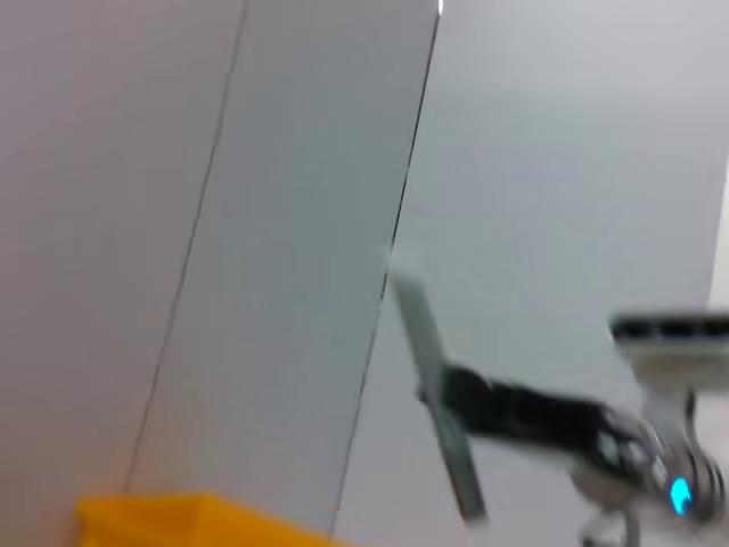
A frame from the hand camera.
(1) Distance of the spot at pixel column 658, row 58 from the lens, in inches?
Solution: About 35.3 inches
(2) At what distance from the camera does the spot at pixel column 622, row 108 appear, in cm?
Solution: About 90.0 centimetres
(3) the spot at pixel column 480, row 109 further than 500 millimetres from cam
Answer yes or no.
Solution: Yes
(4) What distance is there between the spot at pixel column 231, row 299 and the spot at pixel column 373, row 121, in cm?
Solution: About 33.4 centimetres
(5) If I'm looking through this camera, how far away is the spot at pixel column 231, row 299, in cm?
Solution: About 65.9 centimetres
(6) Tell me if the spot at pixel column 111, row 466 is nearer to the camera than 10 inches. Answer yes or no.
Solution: No
